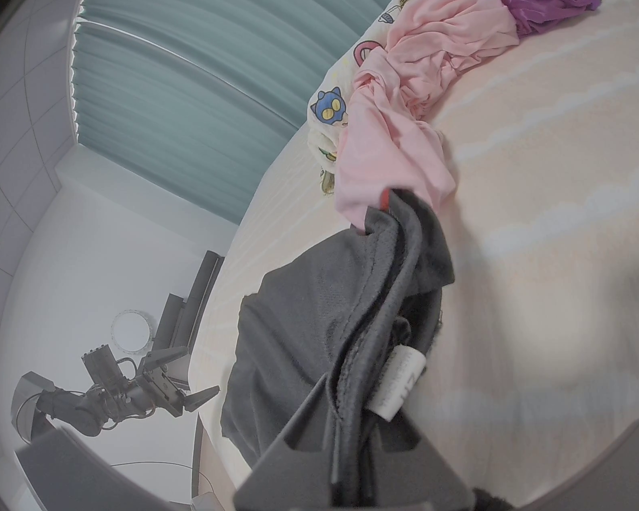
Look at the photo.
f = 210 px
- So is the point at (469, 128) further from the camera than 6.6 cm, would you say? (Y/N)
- Y
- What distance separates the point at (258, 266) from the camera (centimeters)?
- 43.5 cm
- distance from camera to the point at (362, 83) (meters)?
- 0.165 m
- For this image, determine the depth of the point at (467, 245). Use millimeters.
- 96 mm
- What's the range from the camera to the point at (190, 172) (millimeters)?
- 1987 mm
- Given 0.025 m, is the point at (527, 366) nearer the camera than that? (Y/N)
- N
